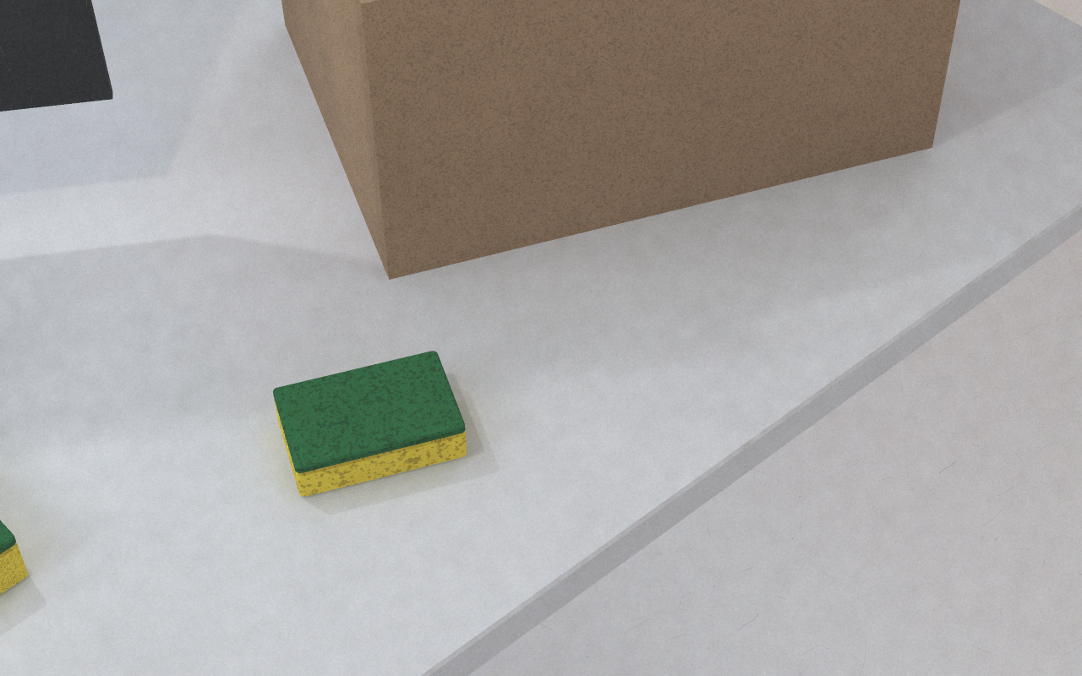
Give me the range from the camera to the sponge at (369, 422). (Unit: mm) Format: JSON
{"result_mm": 1048}

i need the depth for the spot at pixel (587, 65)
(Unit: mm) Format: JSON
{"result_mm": 1102}

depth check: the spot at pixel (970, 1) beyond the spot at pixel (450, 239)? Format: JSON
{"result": true}

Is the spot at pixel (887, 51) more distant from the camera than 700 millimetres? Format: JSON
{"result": true}

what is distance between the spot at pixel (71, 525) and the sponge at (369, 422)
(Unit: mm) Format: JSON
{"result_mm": 183}

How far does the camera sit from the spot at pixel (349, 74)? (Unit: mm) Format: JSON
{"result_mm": 1120}

